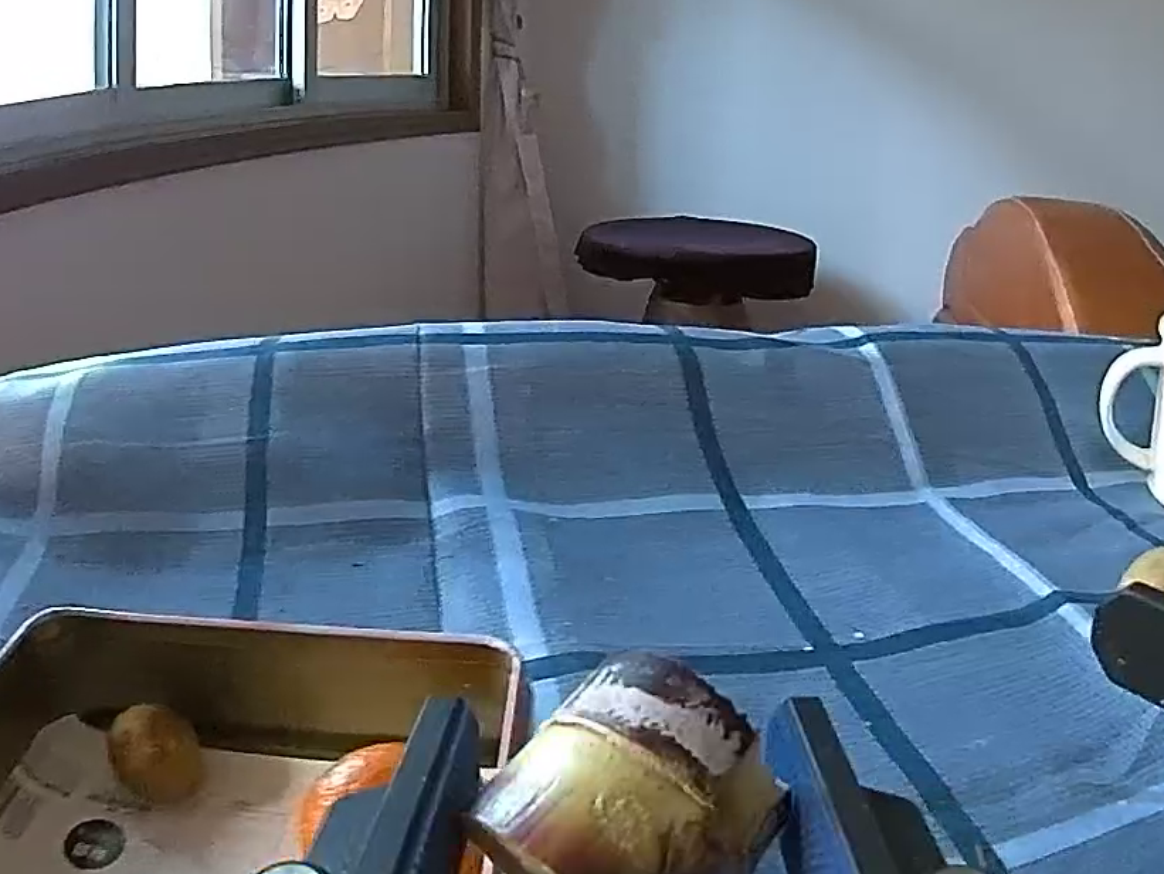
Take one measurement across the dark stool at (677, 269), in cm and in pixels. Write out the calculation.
Real size ≈ 59.4 cm
Endpoints: (575, 261), (814, 282)
Size in pixels = √((814 - 575)² + (282 - 261)²) = 240 px
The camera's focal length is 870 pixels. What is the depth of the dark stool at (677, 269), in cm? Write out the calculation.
Distance from the camera = focal length × real size / size in pixels = 870 × 59.4 / 240 = 215.3 cm
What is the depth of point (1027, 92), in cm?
205.3
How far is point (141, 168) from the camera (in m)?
1.198
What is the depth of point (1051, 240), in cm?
128.9
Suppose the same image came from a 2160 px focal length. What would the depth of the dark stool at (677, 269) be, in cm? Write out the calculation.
Distance from the camera = focal length × real size / size in pixels = 2160 × 59.4 / 240 = 534.6 cm
